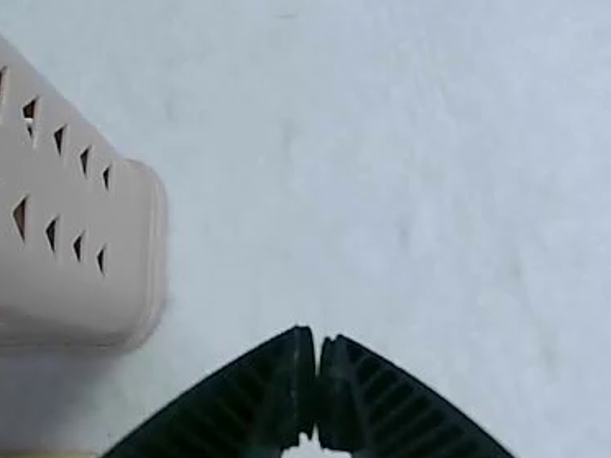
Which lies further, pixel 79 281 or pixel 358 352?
pixel 79 281

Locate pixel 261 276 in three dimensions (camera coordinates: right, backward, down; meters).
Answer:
(-0.016, -0.276, 0.018)

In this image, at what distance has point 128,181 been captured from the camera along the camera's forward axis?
0.905 ft

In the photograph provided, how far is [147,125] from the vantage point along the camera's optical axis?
301 millimetres

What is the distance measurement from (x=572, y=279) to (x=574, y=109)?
0.213 ft

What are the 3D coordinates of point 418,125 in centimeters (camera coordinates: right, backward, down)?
(4.3, -28.1, -3.9)

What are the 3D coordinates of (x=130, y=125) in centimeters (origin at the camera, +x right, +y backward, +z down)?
(-6.9, -30.2, -4.1)

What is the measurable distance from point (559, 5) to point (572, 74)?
0.029 m

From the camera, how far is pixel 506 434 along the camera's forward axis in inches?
9.67

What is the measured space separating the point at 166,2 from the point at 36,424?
0.569ft

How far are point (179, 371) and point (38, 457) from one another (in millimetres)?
59

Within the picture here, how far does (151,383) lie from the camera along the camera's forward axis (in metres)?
0.272

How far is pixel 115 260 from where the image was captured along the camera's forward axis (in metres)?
0.258

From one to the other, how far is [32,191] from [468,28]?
173 mm

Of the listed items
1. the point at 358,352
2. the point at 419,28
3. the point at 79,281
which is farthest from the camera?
the point at 419,28

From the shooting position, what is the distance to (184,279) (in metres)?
0.281

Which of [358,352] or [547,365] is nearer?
[358,352]

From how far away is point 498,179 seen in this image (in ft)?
0.883

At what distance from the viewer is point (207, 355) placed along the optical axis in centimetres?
27.1

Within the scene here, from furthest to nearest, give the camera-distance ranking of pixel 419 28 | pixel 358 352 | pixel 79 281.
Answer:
pixel 419 28
pixel 79 281
pixel 358 352

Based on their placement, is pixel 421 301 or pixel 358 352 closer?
pixel 358 352

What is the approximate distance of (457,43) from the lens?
0.940ft

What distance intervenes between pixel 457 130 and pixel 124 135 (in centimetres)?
13.1
